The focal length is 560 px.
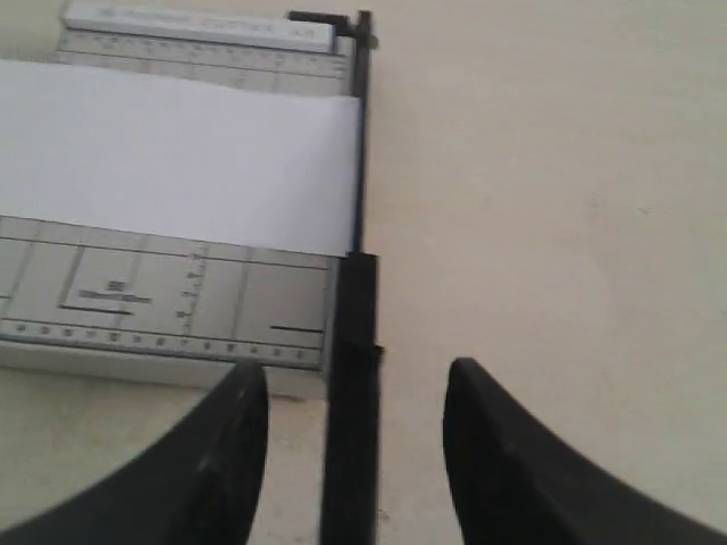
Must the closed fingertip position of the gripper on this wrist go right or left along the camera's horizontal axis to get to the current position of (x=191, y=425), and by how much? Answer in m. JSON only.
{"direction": "left", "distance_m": 0.026}

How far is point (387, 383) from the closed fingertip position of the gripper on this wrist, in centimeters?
16.0

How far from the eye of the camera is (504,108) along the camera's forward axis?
1.256ft

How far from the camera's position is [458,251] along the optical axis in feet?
1.050

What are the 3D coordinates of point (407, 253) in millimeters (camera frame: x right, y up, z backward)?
(26, -3, -317)

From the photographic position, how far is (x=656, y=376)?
285 millimetres

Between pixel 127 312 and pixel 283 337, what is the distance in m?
0.070

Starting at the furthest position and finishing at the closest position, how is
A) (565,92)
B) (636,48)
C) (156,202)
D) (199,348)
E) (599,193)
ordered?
(636,48) → (565,92) → (599,193) → (156,202) → (199,348)

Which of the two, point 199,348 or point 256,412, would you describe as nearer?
point 256,412

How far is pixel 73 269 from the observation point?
26.0 cm

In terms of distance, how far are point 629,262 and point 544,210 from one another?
0.182ft

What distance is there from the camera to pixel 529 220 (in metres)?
0.334

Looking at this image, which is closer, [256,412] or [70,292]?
[256,412]

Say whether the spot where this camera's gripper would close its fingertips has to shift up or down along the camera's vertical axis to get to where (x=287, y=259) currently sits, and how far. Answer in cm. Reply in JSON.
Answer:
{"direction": "up", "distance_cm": 2.7}

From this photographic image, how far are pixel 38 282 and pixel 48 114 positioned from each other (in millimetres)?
108

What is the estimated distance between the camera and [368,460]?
0.193 m

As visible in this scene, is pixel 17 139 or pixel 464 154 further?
pixel 464 154

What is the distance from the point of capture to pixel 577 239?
1.077 ft

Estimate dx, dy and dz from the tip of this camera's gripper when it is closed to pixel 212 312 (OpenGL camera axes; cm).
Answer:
(-6.6, 0.3, -13.1)

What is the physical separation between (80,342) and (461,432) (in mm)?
194

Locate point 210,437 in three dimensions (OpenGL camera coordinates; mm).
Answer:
(-22, -28, -84)

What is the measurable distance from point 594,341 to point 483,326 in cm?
5.8

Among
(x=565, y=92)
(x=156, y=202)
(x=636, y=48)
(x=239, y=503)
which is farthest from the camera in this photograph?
(x=636, y=48)

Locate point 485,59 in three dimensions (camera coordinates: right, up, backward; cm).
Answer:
(9.0, 13.8, -40.8)

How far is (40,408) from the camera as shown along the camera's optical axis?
26.1 centimetres

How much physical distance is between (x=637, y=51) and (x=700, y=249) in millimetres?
174

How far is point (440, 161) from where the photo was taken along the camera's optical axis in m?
0.355
